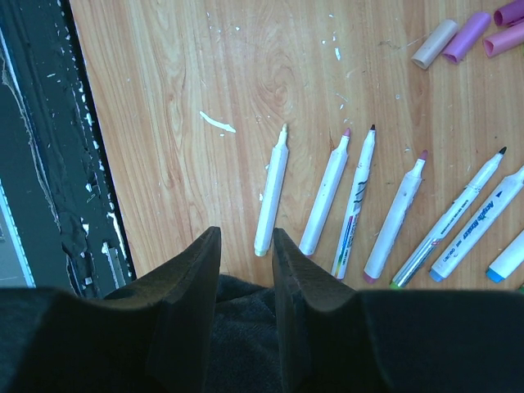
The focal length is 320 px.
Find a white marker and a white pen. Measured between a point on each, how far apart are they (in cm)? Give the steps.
White marker: pixel (339, 155), depth ≈ 24.1 cm
White pen: pixel (279, 155), depth ≈ 25.3 cm
Difference in the image plane ≈ 4.5 cm
Depth difference = 25.3 - 24.1 = 1.2 cm
Straight-line distance = sqrt(difference in the image plane^2 + depth difference^2) = sqrt(4.5^2 + 1.2^2) = 4.7 cm
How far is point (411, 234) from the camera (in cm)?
25.2
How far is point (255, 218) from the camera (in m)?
0.275
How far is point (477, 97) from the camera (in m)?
0.222
